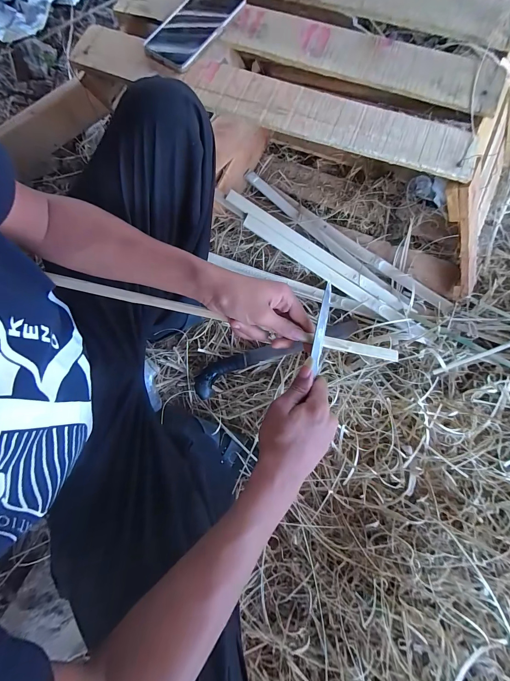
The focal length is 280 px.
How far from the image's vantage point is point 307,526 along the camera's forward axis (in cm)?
57.4

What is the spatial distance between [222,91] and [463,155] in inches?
13.37

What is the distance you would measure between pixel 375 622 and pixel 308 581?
114mm

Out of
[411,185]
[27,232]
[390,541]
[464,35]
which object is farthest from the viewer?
[411,185]

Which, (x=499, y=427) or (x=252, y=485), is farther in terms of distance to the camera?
(x=499, y=427)

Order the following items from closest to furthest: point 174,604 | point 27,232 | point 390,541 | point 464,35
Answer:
point 174,604 → point 27,232 → point 464,35 → point 390,541

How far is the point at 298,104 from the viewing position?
377mm

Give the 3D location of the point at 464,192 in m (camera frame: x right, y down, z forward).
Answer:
(0.277, -0.201, 0.373)

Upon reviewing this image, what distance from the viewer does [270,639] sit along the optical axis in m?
0.534

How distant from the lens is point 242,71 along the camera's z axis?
15.26 inches

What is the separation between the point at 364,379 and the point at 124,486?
46.8cm

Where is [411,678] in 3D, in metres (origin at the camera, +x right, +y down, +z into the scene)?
(0.238, 0.515, 0.485)

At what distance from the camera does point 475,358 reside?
0.593 meters

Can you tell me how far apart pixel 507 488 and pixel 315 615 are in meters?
0.417

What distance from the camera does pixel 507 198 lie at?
0.582 meters

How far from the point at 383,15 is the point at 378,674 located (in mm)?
1024

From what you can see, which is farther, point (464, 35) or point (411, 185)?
point (411, 185)

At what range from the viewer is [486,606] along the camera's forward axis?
49.2 cm

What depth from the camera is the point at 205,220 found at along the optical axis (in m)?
0.397

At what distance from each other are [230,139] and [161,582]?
0.726 metres

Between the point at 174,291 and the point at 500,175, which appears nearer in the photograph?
the point at 174,291

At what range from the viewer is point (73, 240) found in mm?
307

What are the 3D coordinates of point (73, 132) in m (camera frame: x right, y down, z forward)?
(-0.446, -0.512, 0.645)
